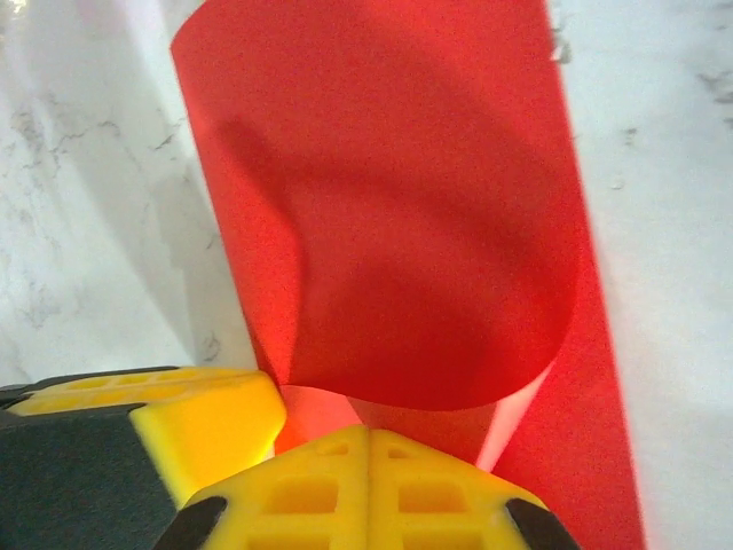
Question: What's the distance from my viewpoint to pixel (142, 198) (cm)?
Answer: Approximately 16.7 centimeters

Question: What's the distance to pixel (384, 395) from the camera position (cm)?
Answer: Approximately 10.6 centimeters

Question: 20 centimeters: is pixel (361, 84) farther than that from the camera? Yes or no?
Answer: No

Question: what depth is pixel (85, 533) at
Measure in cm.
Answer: Approximately 9.5 centimeters

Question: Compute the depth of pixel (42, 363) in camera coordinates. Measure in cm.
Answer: Approximately 29.0 centimeters

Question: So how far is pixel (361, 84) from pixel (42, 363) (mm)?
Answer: Approximately 301 millimeters

